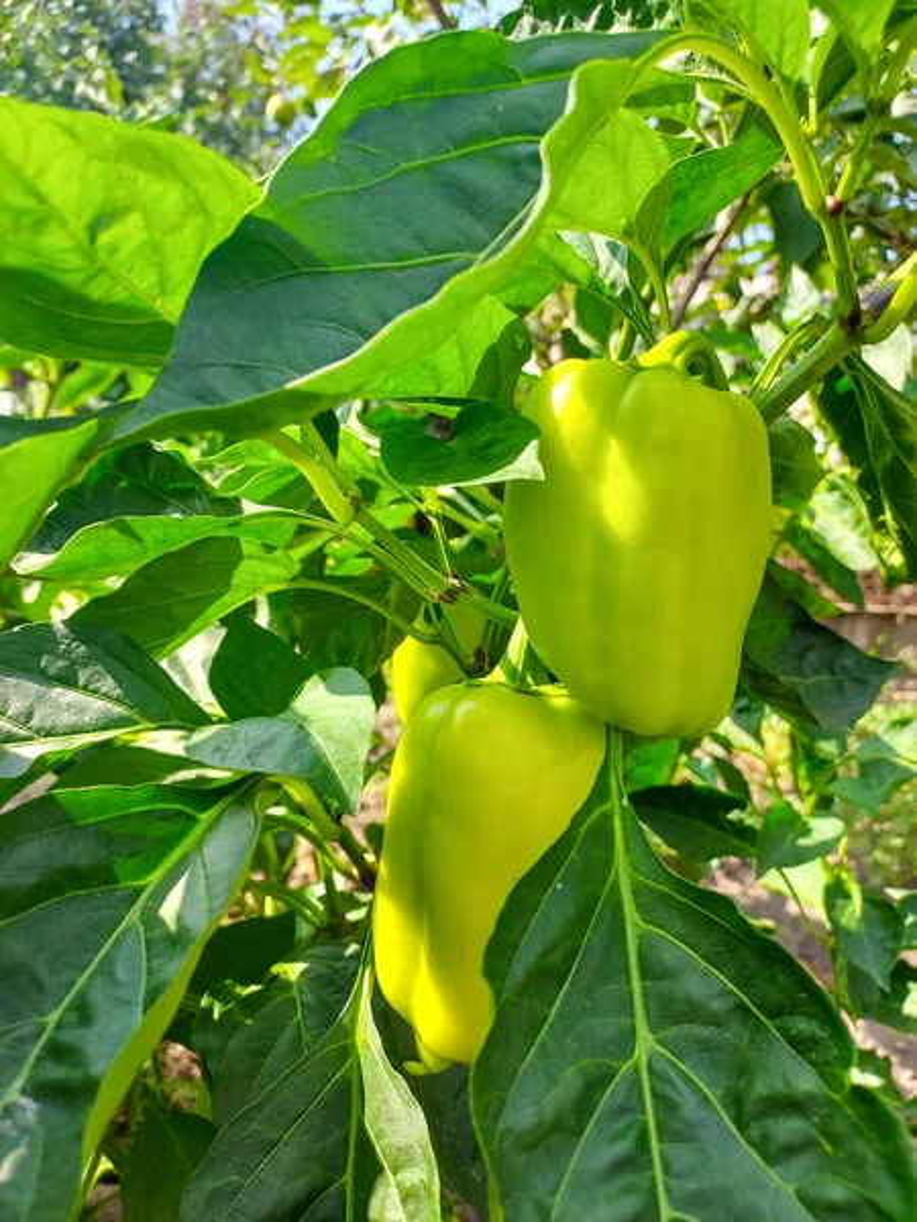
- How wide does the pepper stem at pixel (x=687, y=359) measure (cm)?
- About 1.2 centimeters
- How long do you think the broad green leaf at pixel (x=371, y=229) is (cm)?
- About 14.2 centimeters
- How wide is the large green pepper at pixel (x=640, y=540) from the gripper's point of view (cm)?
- About 7.0 centimeters
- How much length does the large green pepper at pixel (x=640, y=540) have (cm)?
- About 9.9 centimeters
